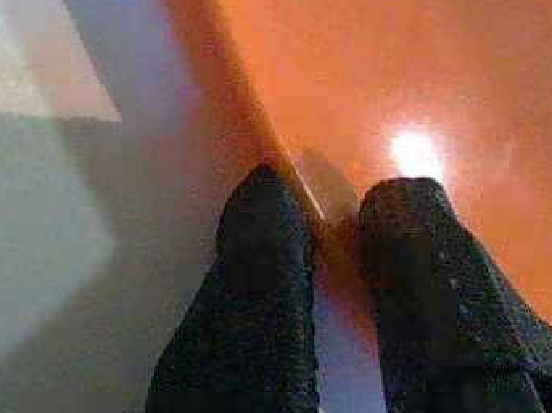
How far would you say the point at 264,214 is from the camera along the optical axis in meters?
0.085

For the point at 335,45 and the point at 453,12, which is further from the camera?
the point at 453,12

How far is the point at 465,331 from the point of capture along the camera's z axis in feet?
0.217

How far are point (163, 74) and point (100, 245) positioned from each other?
0.033m

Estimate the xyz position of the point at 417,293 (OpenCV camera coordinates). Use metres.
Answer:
(0.016, 0.010, 0.072)

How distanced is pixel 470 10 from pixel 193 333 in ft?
0.526

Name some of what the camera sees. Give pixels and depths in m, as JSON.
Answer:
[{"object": "orange plate", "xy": [436, 97], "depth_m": 0.159}]

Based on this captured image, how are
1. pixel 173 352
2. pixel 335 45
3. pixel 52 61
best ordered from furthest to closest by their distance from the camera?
pixel 335 45 > pixel 52 61 > pixel 173 352

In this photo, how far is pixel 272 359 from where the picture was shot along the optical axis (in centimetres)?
6.4

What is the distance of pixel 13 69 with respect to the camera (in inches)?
3.62

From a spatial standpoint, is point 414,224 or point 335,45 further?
point 335,45

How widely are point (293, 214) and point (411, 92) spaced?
0.077 metres

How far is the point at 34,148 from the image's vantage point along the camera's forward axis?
89mm

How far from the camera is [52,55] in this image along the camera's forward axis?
9.7 cm

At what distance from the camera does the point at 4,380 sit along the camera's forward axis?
7.6 centimetres

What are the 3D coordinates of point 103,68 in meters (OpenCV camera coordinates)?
(-0.027, -0.022, 0.101)

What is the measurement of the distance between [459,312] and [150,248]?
0.146 ft

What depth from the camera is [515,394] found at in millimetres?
62
